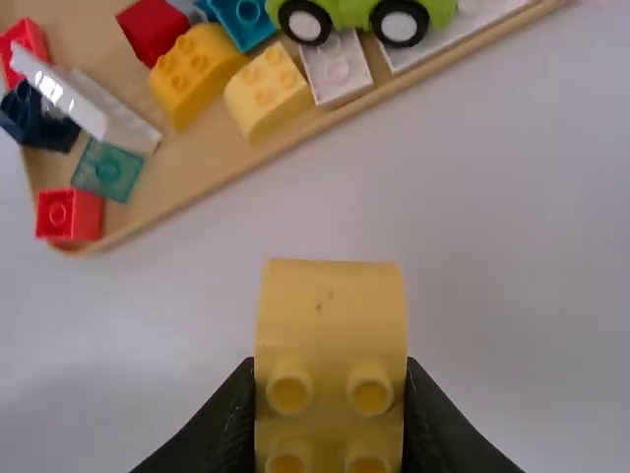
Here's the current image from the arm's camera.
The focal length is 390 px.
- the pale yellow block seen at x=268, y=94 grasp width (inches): 1.7
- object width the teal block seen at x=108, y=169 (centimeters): 3.6
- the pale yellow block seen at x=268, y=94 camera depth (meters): 0.202
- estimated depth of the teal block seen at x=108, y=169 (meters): 0.240
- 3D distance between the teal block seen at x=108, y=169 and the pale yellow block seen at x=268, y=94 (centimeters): 11.7
